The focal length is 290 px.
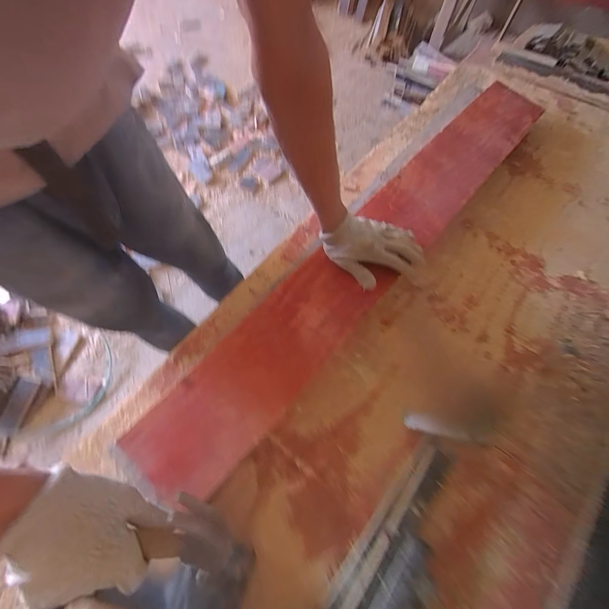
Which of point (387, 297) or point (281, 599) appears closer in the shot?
point (281, 599)

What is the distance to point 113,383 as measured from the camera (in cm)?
111.7

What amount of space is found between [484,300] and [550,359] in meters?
0.154

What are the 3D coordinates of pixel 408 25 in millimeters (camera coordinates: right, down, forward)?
(613, -1650, 1708)

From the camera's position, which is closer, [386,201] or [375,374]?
[375,374]

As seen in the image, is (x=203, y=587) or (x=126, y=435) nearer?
(x=203, y=587)

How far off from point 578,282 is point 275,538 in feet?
2.411

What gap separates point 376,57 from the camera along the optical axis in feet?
5.841

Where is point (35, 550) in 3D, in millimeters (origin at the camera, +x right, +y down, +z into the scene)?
(-218, 199, 234)

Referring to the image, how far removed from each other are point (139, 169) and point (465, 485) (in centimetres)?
72.1

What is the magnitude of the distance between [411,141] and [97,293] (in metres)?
0.771

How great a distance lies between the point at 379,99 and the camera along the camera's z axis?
1.707 metres

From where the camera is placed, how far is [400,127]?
2.539ft

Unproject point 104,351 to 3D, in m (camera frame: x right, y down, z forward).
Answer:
(-0.803, 0.187, 1.161)

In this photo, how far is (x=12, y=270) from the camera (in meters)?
0.401

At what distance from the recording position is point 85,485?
27.3cm

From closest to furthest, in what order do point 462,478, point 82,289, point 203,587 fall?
point 203,587, point 462,478, point 82,289

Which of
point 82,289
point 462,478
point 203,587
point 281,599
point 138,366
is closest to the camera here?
point 203,587

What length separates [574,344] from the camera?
54.6 centimetres

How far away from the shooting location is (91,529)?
0.254 meters

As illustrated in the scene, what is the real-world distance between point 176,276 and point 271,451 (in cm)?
104.6

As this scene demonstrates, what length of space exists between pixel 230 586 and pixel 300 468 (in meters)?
0.162

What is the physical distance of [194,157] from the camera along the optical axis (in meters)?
1.559
